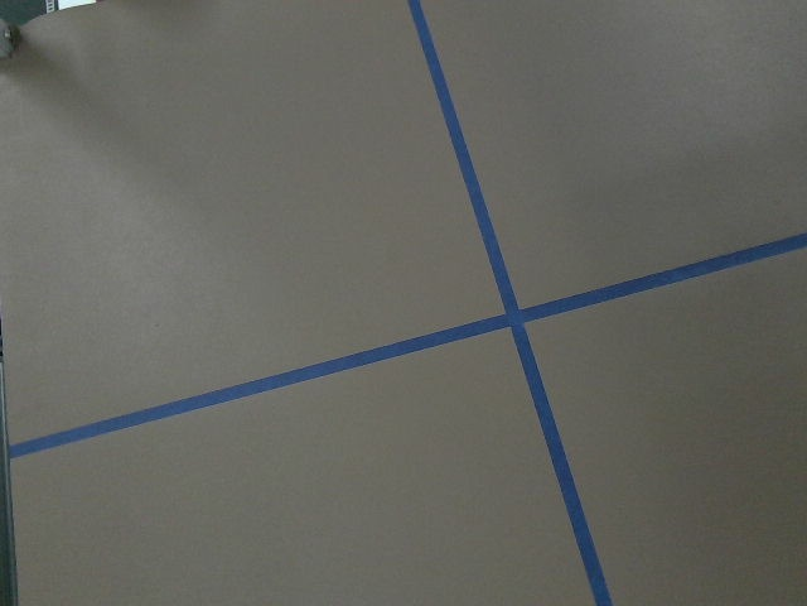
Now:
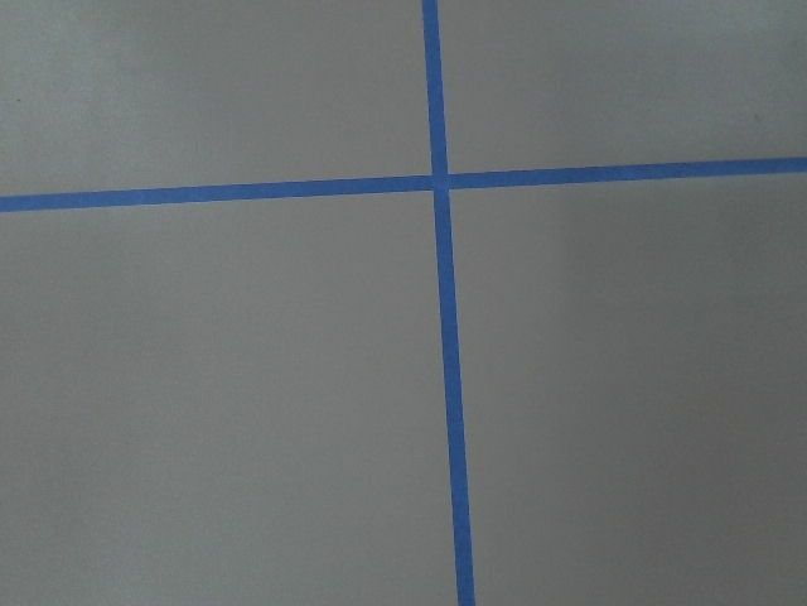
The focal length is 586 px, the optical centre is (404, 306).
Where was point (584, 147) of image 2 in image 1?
[630, 261]
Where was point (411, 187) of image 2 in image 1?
[490, 327]
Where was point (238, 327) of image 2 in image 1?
[370, 480]
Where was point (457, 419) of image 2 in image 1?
[580, 527]
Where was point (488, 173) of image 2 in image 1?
[553, 302]
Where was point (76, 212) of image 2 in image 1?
[218, 407]
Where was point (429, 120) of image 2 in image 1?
[492, 268]
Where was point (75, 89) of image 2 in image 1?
[200, 306]
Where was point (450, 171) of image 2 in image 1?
[521, 307]
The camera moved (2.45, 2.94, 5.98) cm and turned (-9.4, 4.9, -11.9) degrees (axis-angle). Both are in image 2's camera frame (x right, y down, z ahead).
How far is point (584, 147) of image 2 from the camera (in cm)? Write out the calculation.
In image 1: (630, 261)
Lens distortion: small
With the camera's turn undone = (630, 261) rotated by (9.4, -4.9, 11.9) degrees = (592, 208)
Disparity in y = 208 - 147 = 61 px
Pixels from centre = 208 - 306 = -98 px
Depth = (focal length * move down - pixels from centre * move ahead) / disparity = (586 * 2.94 - (-98) * 5.98) / 61 = (1722.84 - (-586.04)) / 61 = 2308.88 / 61 = 37.9 cm
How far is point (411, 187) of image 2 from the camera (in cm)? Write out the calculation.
In image 1: (490, 327)
Lens distortion: small
With the camera's turn undone = (490, 327) rotated by (9.4, -4.9, 11.9) degrees = (444, 243)
Disparity in y = 243 - 187 = 56 px
Pixels from centre = 243 - 306 = -63 px
Depth = (focal length * move down - pixels from centre * move ahead) / disparity = (586 * 2.94 - (-63) * 5.98) / 56 = (1722.84 - (-376.74)) / 56 = 2099.58 / 56 = 37.5 cm
